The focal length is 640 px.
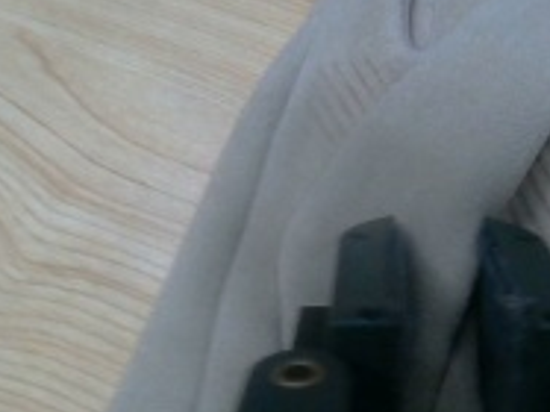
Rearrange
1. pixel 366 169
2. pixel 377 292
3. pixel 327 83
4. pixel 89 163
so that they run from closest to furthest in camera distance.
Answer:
pixel 377 292 < pixel 366 169 < pixel 327 83 < pixel 89 163

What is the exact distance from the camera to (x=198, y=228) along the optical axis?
0.119 meters

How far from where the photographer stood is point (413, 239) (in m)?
0.093

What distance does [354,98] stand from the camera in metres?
0.119

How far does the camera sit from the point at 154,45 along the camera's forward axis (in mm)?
164

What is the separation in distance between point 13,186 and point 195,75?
0.153 ft

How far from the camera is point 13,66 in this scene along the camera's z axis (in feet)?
0.552

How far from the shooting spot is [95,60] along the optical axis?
0.164 meters

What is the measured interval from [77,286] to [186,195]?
0.090 ft

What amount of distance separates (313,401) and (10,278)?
0.289 feet

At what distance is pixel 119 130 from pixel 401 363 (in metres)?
0.098

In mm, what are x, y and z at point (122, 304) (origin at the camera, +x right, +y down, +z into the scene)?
(-28, 19, 126)

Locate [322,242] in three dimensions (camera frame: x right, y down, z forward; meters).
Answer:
(0.007, 0.006, 0.098)

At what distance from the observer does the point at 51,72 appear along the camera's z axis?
16.5cm

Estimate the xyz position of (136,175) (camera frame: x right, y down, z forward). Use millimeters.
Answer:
(-29, -6, 143)

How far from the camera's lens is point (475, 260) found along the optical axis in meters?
0.090

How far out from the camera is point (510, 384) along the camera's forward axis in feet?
0.236

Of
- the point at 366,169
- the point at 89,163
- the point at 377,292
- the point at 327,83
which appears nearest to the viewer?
the point at 377,292

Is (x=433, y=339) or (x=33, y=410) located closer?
(x=433, y=339)

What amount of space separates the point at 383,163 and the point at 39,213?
0.078 metres

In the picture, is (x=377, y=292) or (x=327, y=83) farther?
(x=327, y=83)

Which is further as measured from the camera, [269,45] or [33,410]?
[269,45]

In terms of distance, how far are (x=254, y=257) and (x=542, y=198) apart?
0.153 feet
